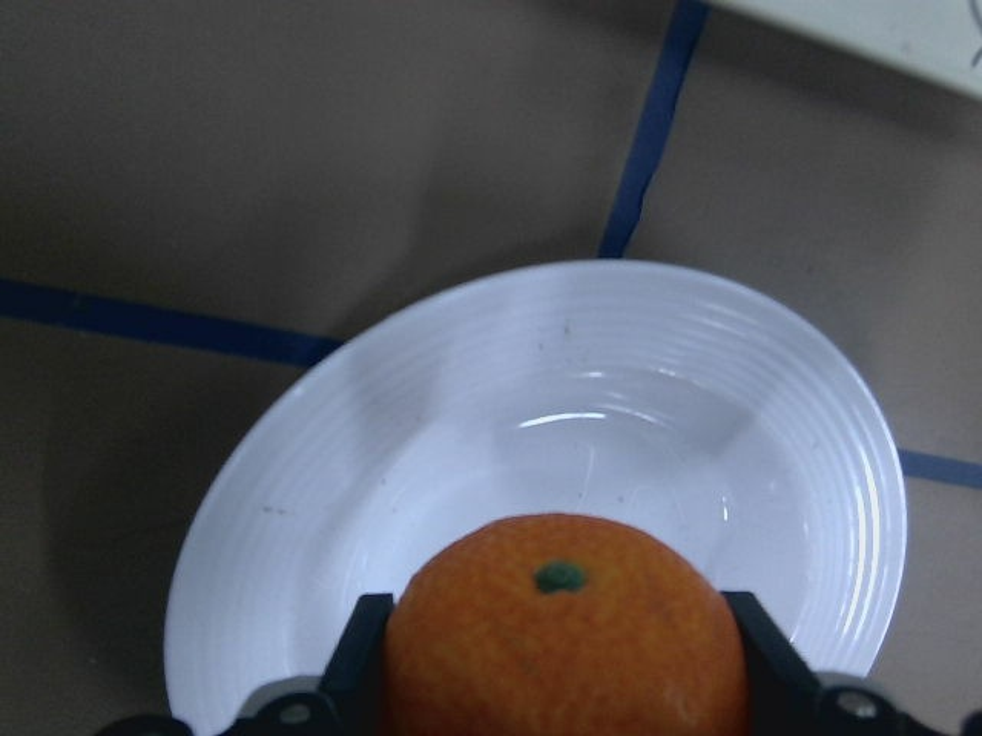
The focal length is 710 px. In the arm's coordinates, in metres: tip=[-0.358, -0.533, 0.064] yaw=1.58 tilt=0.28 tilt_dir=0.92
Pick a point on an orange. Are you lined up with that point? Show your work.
Orange: at (550, 624)
Going straight down, the gripper lands at: (491, 503)
Offset right in the image ≈ -0.009 m (measured in the arm's xy plane; from this camera angle, the point appears right of the landing spot)
Offset up in the image ≈ 0.023 m (measured in the arm's xy plane; from this camera angle, the point appears below the landing spot)
Image right, in the arm's axes = (cos(yaw), sin(yaw)) = (cos(1.58), sin(1.58)) = (-0.009, 1.000)
Image up, in the arm's axes = (-sin(yaw), cos(yaw)) = (-1.000, -0.009)
Move = offset right * image right + offset up * image up = -0.009 * (-0.009, 1.000) + 0.023 * (-1.000, -0.009) = (-0.023, -0.009) m
New position = tip + move = (-0.358, -0.533) + (-0.023, -0.009) = (-0.381, -0.542) m
Length of the move = sqrt((-0.023)^2 + (-0.009)^2) = 0.025 m
Lined up (within 0.02 m)? 0.025 >= 0.02, so no
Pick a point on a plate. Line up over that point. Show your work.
Plate: at (655, 397)
Going straight down, the gripper lands at: (491, 503)
Offset right in the image ≈ 0.046 m
Offset up in the image ≈ 0.035 m
Image right, in the arm's axes = (cos(yaw), sin(yaw)) = (cos(1.58), sin(1.58)) = (-0.009, 1.000)
Image up, in the arm's axes = (-sin(yaw), cos(yaw)) = (-1.000, -0.009)
Move = offset right * image right + offset up * image up = 0.046 * (-0.009, 1.000) + 0.035 * (-1.000, -0.009) = (-0.035, 0.046) m
New position = tip + move = (-0.358, -0.533) + (-0.035, 0.046) = (-0.393, -0.487) m
Length of the move = sqrt((-0.035)^2 + 0.046^2) = 0.058 m
Lined up before moving (within 0.02 m)? 0.058 >= 0.02, so no
